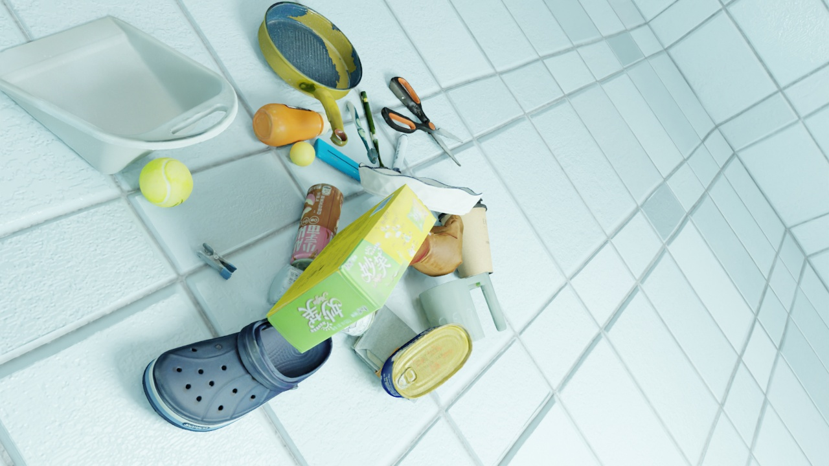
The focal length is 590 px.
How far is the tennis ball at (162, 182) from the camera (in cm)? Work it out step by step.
Opposite edges: (138, 182), (193, 182)
Real span across the view: about 7.1 cm
Apparent span = 193 - 138 = 55 px
Distance from the camera = focal length * real span / apparent span = 590 * 7.1 / 55 = 76.2 cm
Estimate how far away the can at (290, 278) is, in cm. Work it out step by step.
Opposite edges: (272, 280), (372, 320)
Real span across the view: about 15.4 cm
Apparent span = sqrt((372 - 272)^2 + (320 - 280)^2) = 108 px
Distance from the camera = focal length * real span / apparent span = 590 * 15.4 / 108 = 84.1 cm
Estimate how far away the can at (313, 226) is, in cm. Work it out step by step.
Opposite edges: (325, 183), (303, 269)
Real span across the view: about 13.5 cm
Apparent span = sqrt((325 - 303)^2 + (269 - 183)^2) = 89 px
Distance from the camera = focal length * real span / apparent span = 590 * 13.5 / 89 = 89.5 cm
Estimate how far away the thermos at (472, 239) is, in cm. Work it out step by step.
Opposite edges: (480, 200), (488, 273)
Real span across the view: about 13.4 cm
Apparent span = sqrt((488 - 480)^2 + (273 - 200)^2) = 73 px
Distance from the camera = focal length * real span / apparent span = 590 * 13.4 / 73 = 108.3 cm
